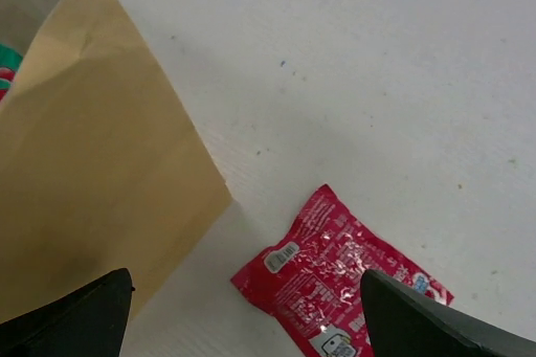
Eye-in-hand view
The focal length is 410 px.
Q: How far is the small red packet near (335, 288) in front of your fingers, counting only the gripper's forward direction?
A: Around 4.9 cm.
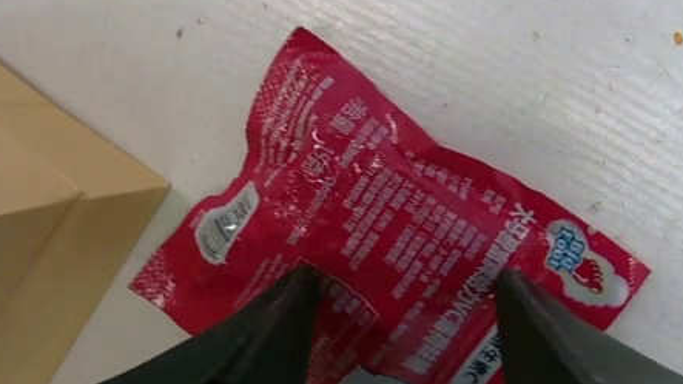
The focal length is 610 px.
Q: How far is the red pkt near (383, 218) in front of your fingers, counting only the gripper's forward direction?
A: Around 0.7 cm.
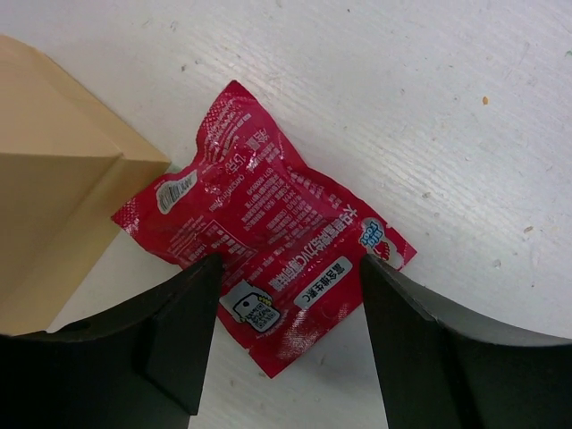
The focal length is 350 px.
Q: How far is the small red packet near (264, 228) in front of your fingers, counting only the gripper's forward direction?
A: Around 0.6 cm.
